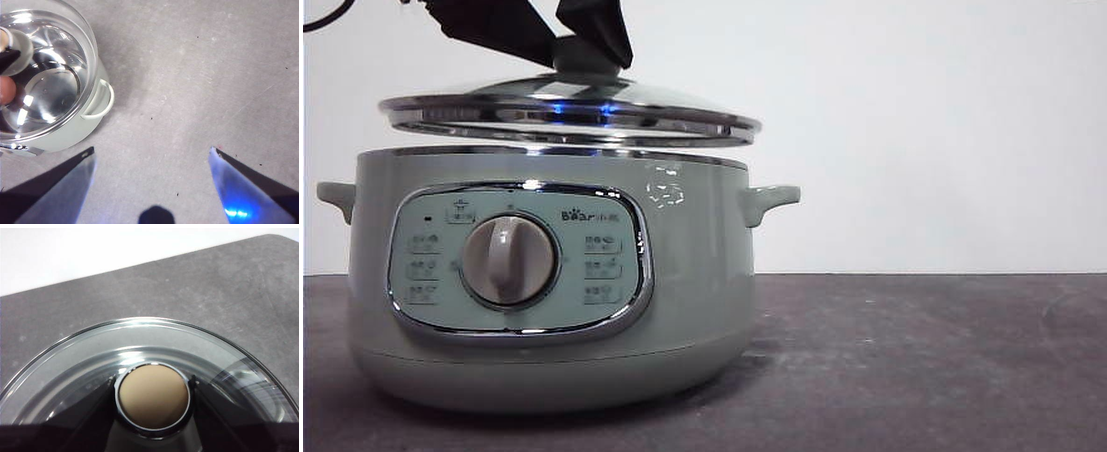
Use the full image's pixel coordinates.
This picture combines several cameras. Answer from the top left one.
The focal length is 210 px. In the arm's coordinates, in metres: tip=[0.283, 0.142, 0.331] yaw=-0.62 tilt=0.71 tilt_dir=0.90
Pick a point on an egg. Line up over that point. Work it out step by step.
Egg: pixel (7, 91)
Spot straight below the gripper: (143, 175)
Error right in the image ≈ -0.260 m
Error up in the image ≈ 0.142 m
Image right, in the arm's axes = (cos(yaw), sin(yaw)) = (cos(-0.62), sin(-0.62)) = (0.814, -0.581)
Image up, in the arm's axes = (-sin(yaw), cos(yaw)) = (0.581, 0.814)
Move = error right · image right + error up · image up = -0.260 · (0.814, -0.581) + 0.142 · (0.581, 0.814) = (-0.129, 0.267) m
Target = tip + move = (0.283, 0.142) + (-0.129, 0.267) = (0.154, 0.409) m
Distance to move = √((-0.129)² + 0.267²) = 0.297 m
Lined up to begin with (within 0.02 m)? 0.297 ≥ 0.02, so no
